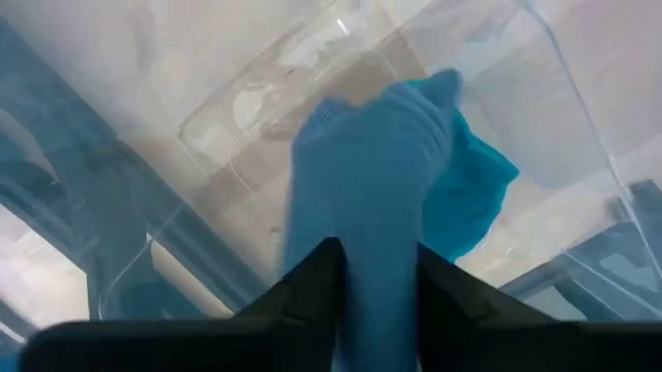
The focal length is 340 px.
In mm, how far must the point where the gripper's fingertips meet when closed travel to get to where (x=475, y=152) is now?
108

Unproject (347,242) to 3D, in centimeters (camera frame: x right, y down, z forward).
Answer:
(0.4, 1.6, 9.9)

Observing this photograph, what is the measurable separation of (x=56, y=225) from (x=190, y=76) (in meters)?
0.150

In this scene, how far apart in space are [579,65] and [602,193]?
0.276 feet

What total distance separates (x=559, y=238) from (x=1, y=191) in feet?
1.235

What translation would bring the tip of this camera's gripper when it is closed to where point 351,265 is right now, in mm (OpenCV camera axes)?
(-5, 2, -17)

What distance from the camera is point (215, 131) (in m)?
0.208

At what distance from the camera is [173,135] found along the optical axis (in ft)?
0.689

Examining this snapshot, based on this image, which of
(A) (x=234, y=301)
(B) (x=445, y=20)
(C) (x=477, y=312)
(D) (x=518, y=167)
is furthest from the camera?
(A) (x=234, y=301)

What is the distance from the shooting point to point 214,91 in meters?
0.198

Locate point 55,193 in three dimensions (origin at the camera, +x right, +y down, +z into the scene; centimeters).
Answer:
(-19.1, 0.3, 22.7)

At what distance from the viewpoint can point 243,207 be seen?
0.745 feet

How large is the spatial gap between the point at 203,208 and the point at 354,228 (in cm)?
16.0

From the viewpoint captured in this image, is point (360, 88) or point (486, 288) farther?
point (360, 88)

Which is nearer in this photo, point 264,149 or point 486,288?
point 486,288

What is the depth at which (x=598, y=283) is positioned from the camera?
0.234 m

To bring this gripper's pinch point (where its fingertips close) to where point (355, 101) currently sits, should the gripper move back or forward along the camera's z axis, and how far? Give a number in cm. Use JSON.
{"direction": "forward", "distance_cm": 8.8}

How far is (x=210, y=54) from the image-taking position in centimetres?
19.0

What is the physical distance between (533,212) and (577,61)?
0.093 meters

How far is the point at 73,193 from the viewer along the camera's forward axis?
0.228 m

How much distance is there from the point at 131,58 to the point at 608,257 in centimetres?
33.0

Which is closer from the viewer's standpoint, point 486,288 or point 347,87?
point 486,288

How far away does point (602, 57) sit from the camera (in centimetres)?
18.2

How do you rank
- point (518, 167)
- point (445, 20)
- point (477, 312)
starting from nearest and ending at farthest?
point (477, 312), point (445, 20), point (518, 167)

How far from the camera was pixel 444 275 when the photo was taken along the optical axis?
0.077 m

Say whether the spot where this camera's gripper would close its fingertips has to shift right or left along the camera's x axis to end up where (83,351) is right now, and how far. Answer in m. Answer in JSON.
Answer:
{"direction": "left", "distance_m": 0.038}

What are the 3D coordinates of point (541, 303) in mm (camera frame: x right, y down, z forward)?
(153, 84, 244)
